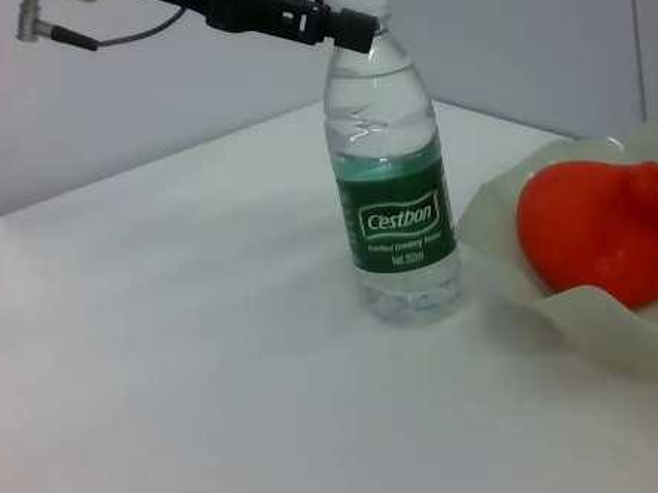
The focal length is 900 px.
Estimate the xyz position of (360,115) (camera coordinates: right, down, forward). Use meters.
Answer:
(0.015, -0.065, 0.444)

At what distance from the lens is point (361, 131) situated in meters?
0.445

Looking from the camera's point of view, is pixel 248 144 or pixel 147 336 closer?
pixel 147 336

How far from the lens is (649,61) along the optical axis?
57.8 cm

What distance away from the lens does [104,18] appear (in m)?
0.834

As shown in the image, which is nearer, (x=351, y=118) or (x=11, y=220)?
(x=351, y=118)

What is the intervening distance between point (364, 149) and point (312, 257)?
6.80 inches

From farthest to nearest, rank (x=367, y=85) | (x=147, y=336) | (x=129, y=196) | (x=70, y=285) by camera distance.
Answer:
(x=129, y=196) > (x=70, y=285) > (x=147, y=336) > (x=367, y=85)

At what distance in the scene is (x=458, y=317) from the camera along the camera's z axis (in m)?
0.494

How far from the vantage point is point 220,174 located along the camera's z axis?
0.805 metres

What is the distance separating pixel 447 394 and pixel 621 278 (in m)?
0.103

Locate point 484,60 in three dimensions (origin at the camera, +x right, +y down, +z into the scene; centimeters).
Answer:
(13.2, -15.8, 75.3)

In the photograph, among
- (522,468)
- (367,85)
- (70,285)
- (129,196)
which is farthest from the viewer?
(129,196)

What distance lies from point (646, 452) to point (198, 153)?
596 millimetres

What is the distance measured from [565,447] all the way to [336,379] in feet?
0.432

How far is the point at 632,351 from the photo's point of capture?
40.1 cm

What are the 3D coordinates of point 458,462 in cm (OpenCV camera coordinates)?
(5.6, 9.3, 38.8)

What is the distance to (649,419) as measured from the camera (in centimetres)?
38.3

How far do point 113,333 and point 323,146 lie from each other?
1.004 feet

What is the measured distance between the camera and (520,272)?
445 mm

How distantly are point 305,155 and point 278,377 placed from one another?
35.4 centimetres

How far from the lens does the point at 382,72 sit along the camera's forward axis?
44.1 centimetres

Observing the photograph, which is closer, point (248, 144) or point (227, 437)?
point (227, 437)
